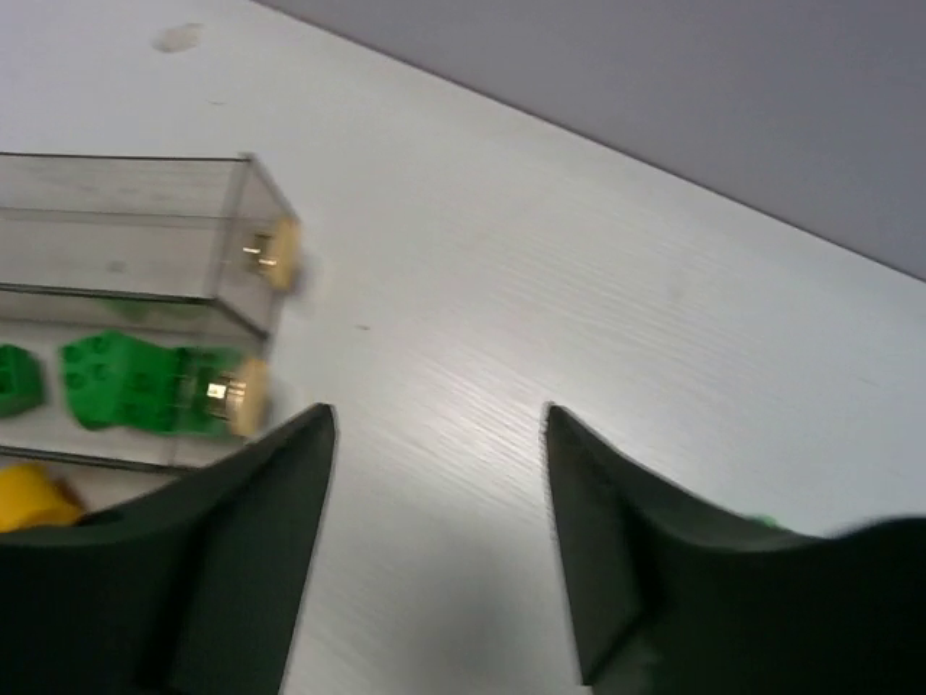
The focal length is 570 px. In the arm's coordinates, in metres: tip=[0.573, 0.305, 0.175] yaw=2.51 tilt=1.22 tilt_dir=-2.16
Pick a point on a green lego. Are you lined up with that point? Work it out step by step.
Green lego: pixel (20, 372)
Where the gripper would land if lowered vertically: (480, 483)
Offset right in the picture: about -0.255 m
Offset up in the picture: about 0.057 m
Picture right, in the arm's axes = (cos(yaw), sin(yaw)) = (cos(2.51), sin(2.51)) = (-0.807, 0.590)
Picture up, in the arm's axes = (-sin(yaw), cos(yaw)) = (-0.590, -0.807)
Move = offset right * picture right + offset up * picture up = -0.255 * (-0.807, 0.590) + 0.057 * (-0.590, -0.807) = (0.172, -0.196) m
New position = tip + move = (0.573, 0.305) + (0.172, -0.196) = (0.745, 0.109) m
Length of the move = sqrt(0.172^2 + (-0.196)^2) = 0.261 m
Lined up (within 0.02 m)? 0.261 >= 0.02, so no
